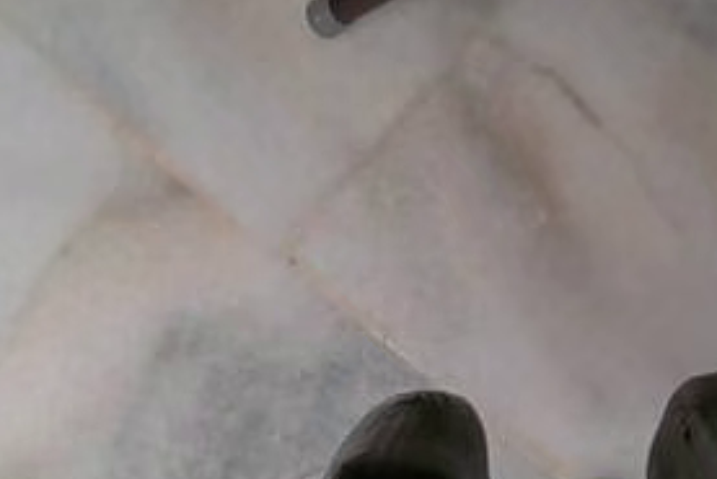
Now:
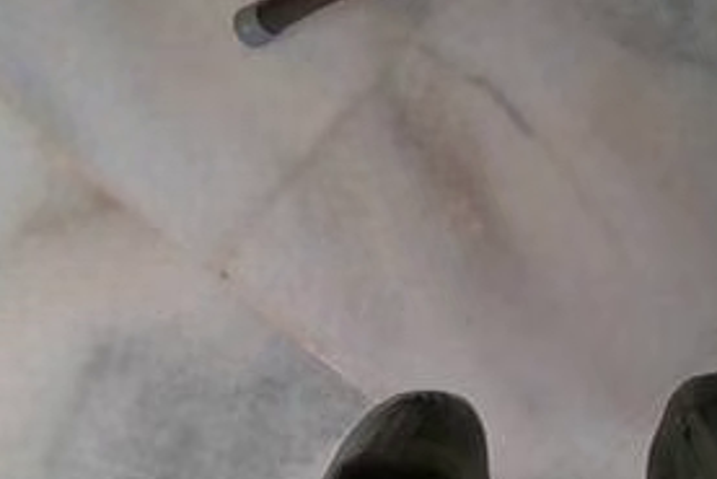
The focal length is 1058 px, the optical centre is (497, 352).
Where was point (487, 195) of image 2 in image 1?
[554, 185]
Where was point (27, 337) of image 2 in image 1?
[100, 320]
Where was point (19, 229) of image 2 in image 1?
[94, 214]
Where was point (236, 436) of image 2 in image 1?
[302, 420]
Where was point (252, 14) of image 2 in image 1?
[324, 5]
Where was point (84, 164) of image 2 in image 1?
[157, 151]
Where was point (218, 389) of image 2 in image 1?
[285, 374]
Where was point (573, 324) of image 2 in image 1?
[638, 315]
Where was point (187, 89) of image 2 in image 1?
[259, 78]
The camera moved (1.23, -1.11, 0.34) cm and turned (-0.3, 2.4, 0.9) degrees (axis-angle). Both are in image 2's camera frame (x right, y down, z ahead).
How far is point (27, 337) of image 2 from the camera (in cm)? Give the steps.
Match in image 1: (100, 320)
Lens distortion: small
Without the rotation = (100, 320) rotated by (0.3, -2.4, -0.9) degrees = (48, 321)
Shift in x = 48 - 27 = 21 px
Pixels from centre = 48 - 497 = -449 px
Depth = (focal length * move right - pixels from centre * move ahead) / shift = (1058 * 1.23 - (-449) * 0.34) / 21 = (1301.34 - (-152.66)) / 21 = 1454 / 21 = 69.2 cm
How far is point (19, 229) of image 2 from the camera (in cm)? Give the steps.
Match in image 1: (94, 214)
Lens distortion: small
Without the rotation = (94, 214) rotated by (0.3, -2.4, -0.9) degrees = (40, 213)
Shift in x = 40 - 19 = 21 px
Pixels from centre = 40 - 497 = -457 px
Depth = (focal length * move right - pixels from centre * move ahead) / shift = (1058 * 1.23 - (-457) * 0.34) / 21 = (1301.34 - (-155.38)) / 21 = 1456.72 / 21 = 69.4 cm
